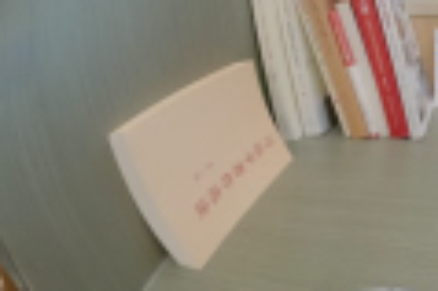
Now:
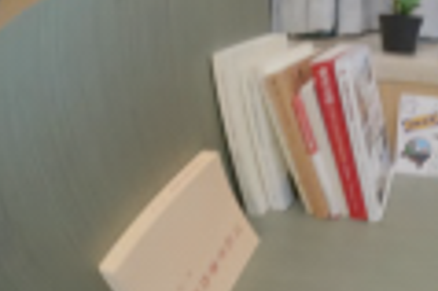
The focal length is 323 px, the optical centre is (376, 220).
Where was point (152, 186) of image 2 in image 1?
[182, 77]
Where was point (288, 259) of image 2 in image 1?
[324, 171]
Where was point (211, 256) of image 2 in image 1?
[238, 156]
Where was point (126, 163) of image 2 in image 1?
[159, 47]
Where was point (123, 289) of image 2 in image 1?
[130, 157]
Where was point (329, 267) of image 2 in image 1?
[369, 175]
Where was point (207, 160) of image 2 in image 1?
[240, 66]
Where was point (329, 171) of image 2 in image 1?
[367, 85]
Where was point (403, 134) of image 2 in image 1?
out of view
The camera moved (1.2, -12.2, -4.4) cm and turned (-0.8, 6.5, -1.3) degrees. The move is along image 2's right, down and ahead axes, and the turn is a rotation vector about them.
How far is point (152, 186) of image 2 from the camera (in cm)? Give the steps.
Match in image 1: (182, 77)
Lens distortion: too large to triangulate
Depth by eye ≈ 28.6 cm
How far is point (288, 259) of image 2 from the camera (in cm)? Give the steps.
Match in image 1: (324, 171)
Lens distortion: small
Without the rotation = (324, 171) rotated by (0.8, -6.5, 1.3) degrees = (287, 163)
Disparity in y = 163 − 259 = -96 px
Pixels from centre = 163 − 220 = -57 px
Depth = (focal length × move down − pixels from centre × move ahead) ÷ disparity = (323 × (-12.2) − (-57) × (-4.4)) ÷ (-96) = (-3940.6 − 250.8) ÷ (-96) = -4191.4 ÷ (-96) = 43.7 cm
